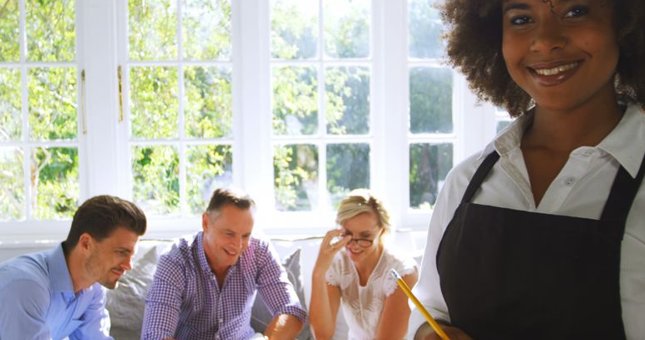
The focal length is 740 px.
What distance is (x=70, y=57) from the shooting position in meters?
3.92

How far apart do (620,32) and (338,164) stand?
2.98 meters

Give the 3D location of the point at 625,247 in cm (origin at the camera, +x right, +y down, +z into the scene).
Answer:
(43, 11, 107)

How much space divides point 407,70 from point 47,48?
6.40ft

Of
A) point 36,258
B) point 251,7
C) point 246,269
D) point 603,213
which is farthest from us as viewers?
point 251,7

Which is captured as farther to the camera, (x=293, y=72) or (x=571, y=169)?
(x=293, y=72)

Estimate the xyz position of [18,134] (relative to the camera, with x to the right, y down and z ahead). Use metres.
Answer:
(-1.63, -0.19, 3.93)

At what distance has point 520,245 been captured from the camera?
1.18 meters

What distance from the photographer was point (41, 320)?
2142 mm

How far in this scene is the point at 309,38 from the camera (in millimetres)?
4035

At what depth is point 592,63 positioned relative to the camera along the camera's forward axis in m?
1.15

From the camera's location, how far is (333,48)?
4062mm

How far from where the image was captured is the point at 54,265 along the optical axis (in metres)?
2.33

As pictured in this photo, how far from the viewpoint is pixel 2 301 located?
2094 mm

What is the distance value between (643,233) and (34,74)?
3.53m

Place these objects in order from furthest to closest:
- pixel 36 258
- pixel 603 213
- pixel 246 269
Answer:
pixel 246 269 → pixel 36 258 → pixel 603 213

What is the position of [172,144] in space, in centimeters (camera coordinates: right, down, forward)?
(-82, -14, 400)

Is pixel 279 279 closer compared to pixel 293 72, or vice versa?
pixel 279 279

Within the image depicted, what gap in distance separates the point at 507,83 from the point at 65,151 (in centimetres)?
305

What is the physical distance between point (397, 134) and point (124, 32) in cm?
158

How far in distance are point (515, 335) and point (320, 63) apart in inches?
118

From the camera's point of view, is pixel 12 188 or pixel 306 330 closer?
pixel 306 330

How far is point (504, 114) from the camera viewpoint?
168 inches
